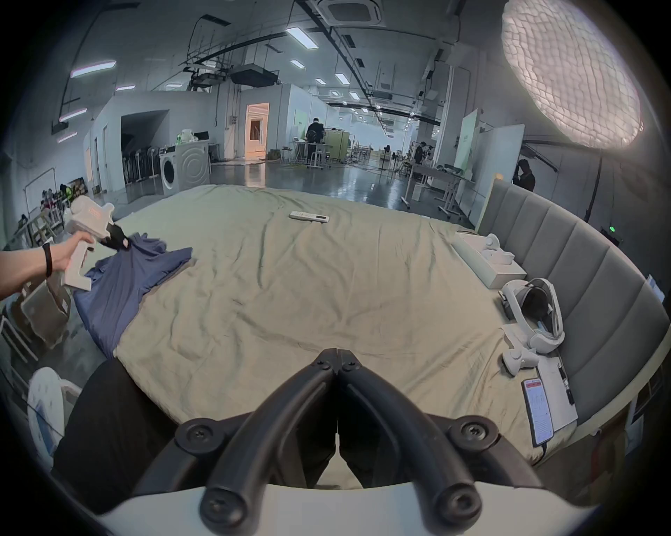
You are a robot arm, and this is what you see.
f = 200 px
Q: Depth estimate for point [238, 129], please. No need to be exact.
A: 19 feet
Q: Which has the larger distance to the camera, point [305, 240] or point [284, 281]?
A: point [305, 240]
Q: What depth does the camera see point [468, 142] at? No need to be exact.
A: 9 feet
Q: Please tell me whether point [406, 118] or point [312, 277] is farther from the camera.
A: point [406, 118]
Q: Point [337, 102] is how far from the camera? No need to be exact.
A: 18 feet
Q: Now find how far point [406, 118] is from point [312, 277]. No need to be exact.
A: 24 feet
